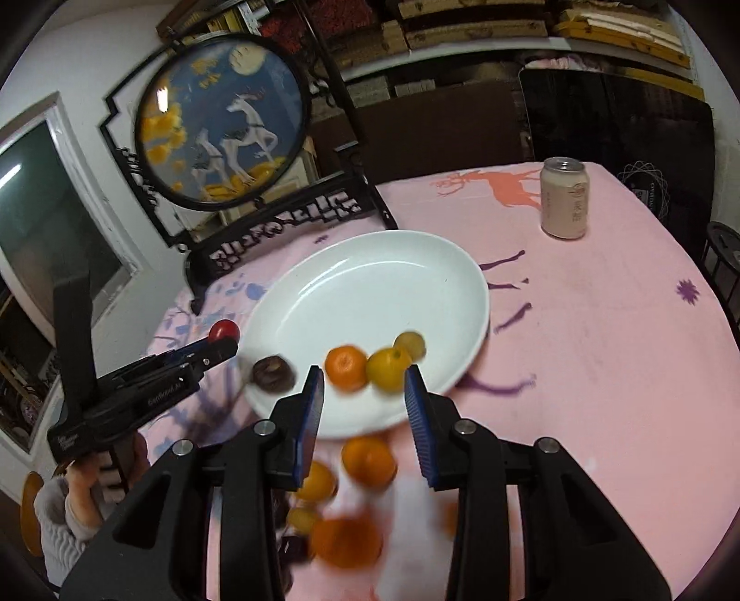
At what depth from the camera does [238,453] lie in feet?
0.21

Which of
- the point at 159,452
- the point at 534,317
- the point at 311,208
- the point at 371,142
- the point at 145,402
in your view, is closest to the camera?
the point at 145,402

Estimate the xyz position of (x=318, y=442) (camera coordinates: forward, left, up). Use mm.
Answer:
(215, 40, -117)

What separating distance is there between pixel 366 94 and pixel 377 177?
0.36 meters

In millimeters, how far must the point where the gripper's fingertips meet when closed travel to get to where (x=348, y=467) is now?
88

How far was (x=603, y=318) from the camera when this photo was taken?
0.19 m

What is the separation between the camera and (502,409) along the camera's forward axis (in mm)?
185

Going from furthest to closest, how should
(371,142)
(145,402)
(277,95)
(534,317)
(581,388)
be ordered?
(371,142) → (277,95) → (534,317) → (581,388) → (145,402)

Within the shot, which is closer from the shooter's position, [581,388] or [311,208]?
[581,388]

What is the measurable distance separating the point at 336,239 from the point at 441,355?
0.953 ft

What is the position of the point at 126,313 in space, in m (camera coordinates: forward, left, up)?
(0.939, 1.079, -0.051)

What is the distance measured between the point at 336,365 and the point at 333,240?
277 millimetres

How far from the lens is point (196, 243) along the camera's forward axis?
1.498ft

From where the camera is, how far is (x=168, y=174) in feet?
1.17

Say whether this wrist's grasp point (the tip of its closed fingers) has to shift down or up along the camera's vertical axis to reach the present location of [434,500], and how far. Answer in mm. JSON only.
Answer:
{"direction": "down", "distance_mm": 99}

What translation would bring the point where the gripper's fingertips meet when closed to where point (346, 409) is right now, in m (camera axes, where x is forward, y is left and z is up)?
(0.096, 0.018, -0.053)

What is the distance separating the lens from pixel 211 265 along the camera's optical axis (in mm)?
490

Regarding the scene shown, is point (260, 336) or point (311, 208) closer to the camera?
point (260, 336)

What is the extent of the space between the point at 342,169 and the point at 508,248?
282mm

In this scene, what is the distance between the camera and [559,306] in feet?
0.73

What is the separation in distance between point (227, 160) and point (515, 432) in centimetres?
50.5

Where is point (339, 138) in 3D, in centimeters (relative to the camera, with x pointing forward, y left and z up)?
(102.9, 10.9, 67.1)

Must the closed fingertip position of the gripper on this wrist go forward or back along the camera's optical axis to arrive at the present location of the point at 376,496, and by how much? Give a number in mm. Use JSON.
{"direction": "forward", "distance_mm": 40}

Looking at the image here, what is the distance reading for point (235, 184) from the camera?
404 millimetres

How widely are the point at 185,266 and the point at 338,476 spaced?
45.5 centimetres

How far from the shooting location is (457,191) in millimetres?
445
